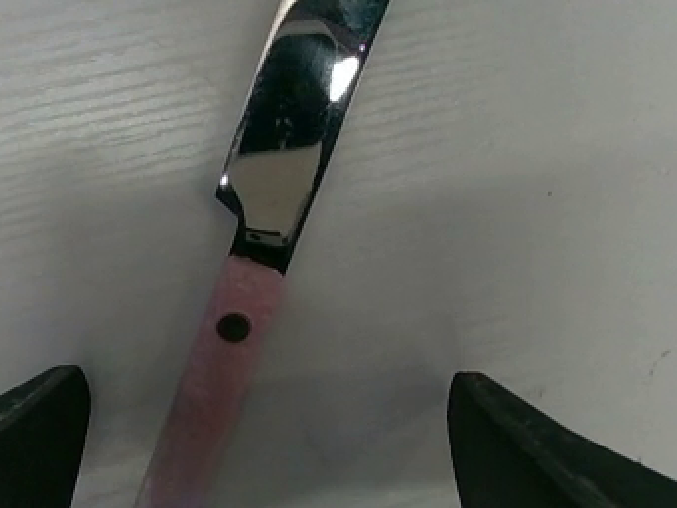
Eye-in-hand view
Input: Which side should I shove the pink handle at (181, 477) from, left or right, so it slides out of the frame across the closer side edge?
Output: right
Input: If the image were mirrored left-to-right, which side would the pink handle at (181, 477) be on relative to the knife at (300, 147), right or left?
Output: right
